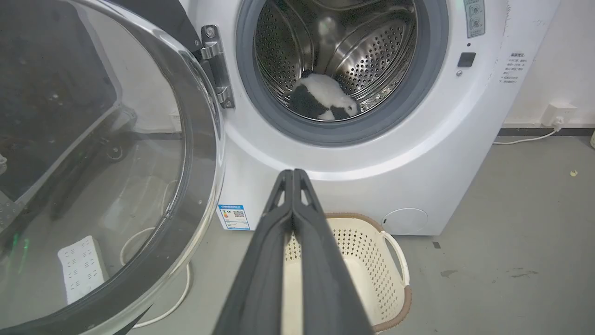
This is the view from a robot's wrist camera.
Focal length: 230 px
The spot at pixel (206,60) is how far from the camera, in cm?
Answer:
35.5 cm
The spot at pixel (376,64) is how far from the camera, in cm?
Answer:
67.8 cm
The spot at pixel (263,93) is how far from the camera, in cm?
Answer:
42.5 cm
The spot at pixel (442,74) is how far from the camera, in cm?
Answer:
37.4 cm
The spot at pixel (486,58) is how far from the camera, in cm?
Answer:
34.6 cm
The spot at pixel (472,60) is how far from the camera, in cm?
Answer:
35.4 cm
